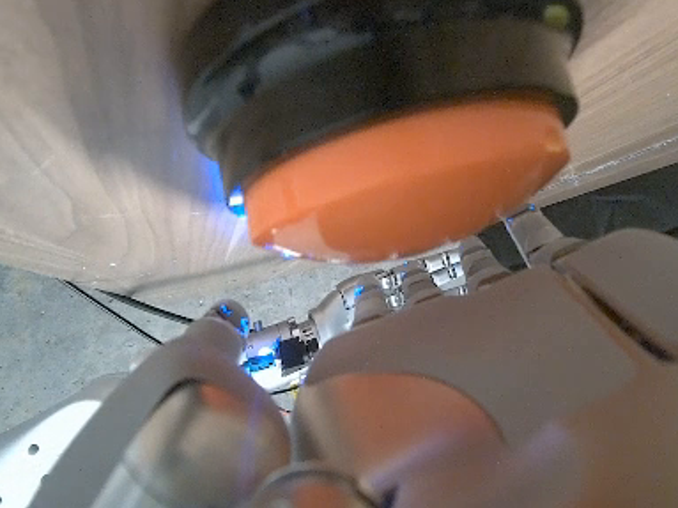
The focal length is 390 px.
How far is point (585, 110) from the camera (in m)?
0.19
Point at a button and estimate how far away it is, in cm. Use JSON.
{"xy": [392, 169], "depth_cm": 6.1}
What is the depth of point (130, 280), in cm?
36.2
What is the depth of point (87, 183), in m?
0.12
